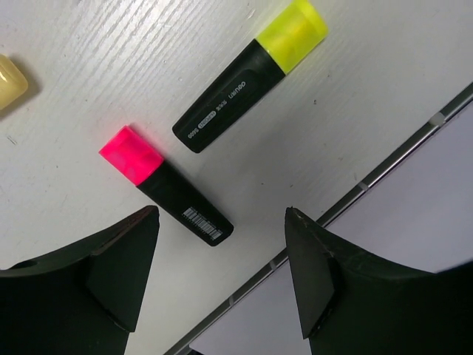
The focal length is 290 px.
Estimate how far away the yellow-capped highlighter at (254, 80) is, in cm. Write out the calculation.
True size ≈ 2.6 cm
Opposite edges: (234, 60), (266, 92)
Apparent size = √((266 - 234)² + (92 - 60)²) = 45 px
Distance from the camera = focal length · true size / apparent size = 290 · 2.6 / 45 = 16.8 cm
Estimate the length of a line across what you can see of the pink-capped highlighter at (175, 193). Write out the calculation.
True size ≈ 10.3 cm
Opposite edges: (113, 138), (225, 238)
Apparent size = √((225 - 113)² + (238 - 138)²) = 150 px
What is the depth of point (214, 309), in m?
0.261
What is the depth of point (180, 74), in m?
0.177
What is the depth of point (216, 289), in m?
0.251
